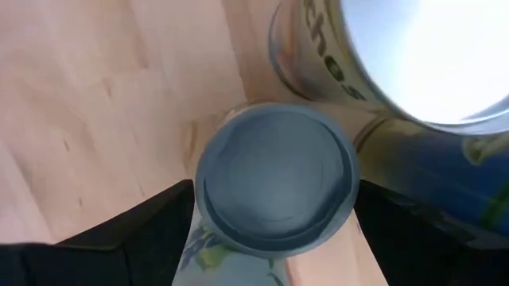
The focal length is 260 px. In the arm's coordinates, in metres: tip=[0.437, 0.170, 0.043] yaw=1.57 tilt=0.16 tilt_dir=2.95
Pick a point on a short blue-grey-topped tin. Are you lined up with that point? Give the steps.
Short blue-grey-topped tin: at (274, 179)
Where the gripper would land: (277, 189)
Gap right in the image ≈ -0.001 m
Gap up in the image ≈ 0.006 m
Image right, in the arm's axes = (cos(yaw), sin(yaw)) = (cos(1.57), sin(1.57)) = (0.001, 1.000)
Image up, in the arm's axes = (-sin(yaw), cos(yaw)) = (-1.000, 0.001)
Move = gap right × image right + gap up × image up = -0.001 × (0.001, 1.000) + 0.006 × (-1.000, 0.001) = (-0.006, -0.001) m
Target = tip + move = (0.437, 0.170) + (-0.006, -0.001) = (0.431, 0.169) m
Length of the move = √((-0.006)² + (-0.001)²) = 0.006 m
Lined up (within 0.02 m)? 0.006 < 0.02, so yes
